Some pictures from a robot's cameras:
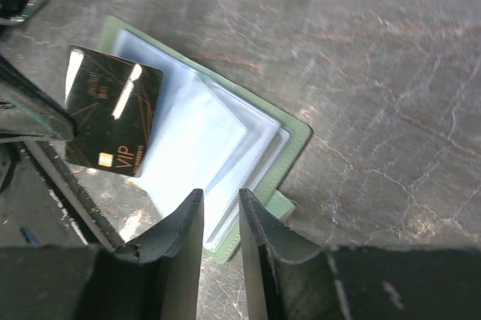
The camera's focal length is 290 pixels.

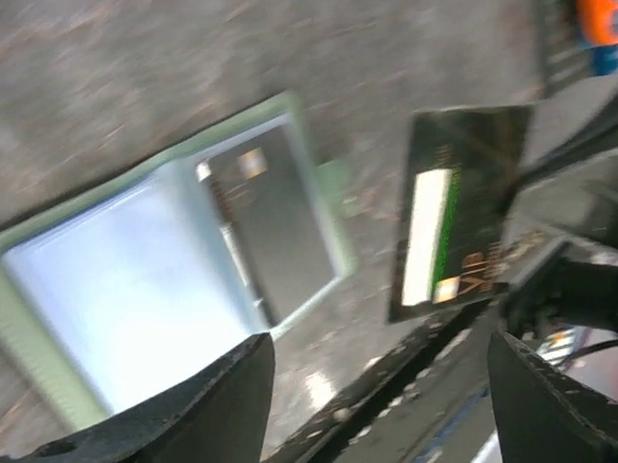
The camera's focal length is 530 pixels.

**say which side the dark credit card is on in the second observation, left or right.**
right

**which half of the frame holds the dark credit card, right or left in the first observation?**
left

